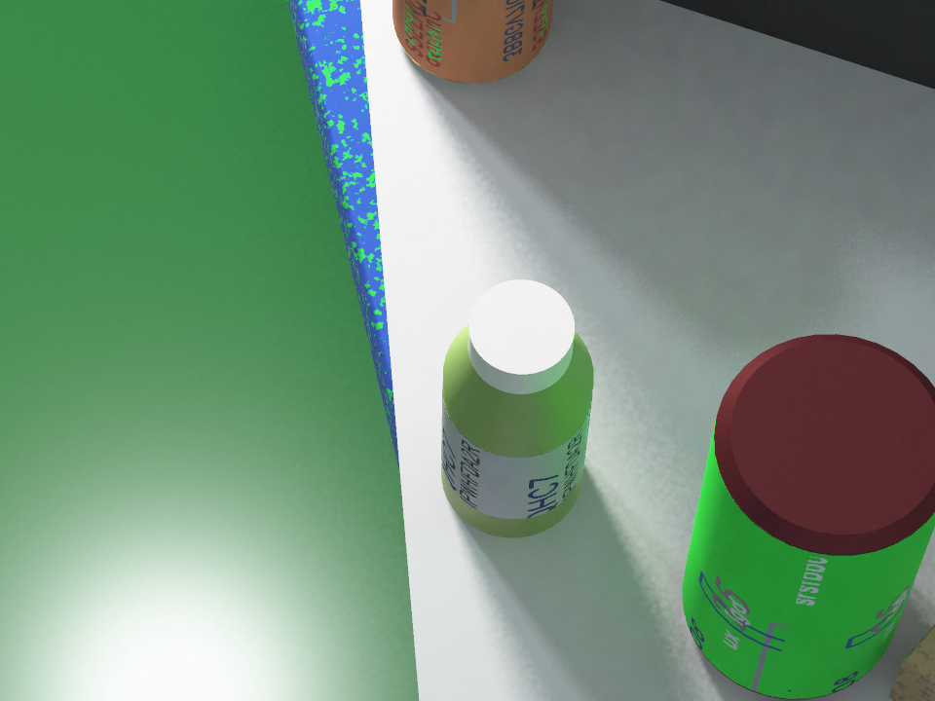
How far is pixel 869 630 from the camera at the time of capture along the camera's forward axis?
2.968ft

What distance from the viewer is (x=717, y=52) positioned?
1049 millimetres

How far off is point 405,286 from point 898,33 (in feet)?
0.59

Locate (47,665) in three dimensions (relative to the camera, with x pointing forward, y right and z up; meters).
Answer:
(1.810, -0.242, -0.181)

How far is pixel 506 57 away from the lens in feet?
3.37

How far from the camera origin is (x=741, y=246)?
3.336 feet

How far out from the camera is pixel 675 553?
96.9 cm

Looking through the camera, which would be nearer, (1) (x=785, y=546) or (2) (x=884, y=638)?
(1) (x=785, y=546)

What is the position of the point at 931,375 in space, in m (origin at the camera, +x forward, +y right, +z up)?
(0.997, 0.147, -0.008)

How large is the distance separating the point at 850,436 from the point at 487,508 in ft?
0.47

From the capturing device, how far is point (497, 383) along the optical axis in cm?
89.1

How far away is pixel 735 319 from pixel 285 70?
1018 millimetres

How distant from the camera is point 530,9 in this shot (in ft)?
3.31

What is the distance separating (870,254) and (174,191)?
0.99m

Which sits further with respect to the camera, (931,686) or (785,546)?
(931,686)

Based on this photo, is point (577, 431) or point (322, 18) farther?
point (322, 18)

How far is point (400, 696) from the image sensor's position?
1.80 meters
